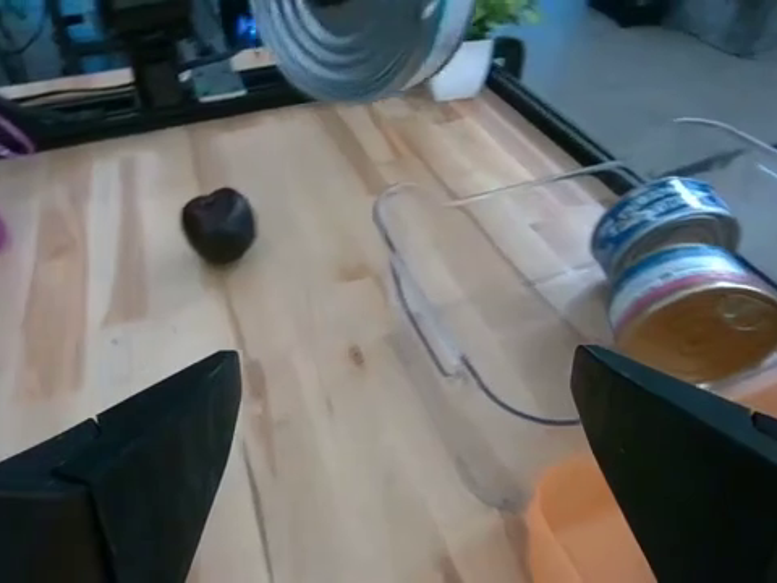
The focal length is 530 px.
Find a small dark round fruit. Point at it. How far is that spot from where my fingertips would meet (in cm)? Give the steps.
Where the fingertips would meet: at (420, 377), depth: about 10.9 cm
Small dark round fruit: at (219, 224), depth: about 38.3 cm
Forward = object depth - fingertip depth = 38.3 - 10.9 = 27.4 cm
Right of the fingertips: about -12.0 cm
Down from the fingertips: about -6.5 cm
Distance = sqrt(forward^2 + right^2 + down^2) = sqrt(27.4^2 + (-12.0)^2 + (-6.5)^2) = 30.6 cm
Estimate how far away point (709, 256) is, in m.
0.285
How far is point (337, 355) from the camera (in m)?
0.349
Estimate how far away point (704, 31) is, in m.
2.923
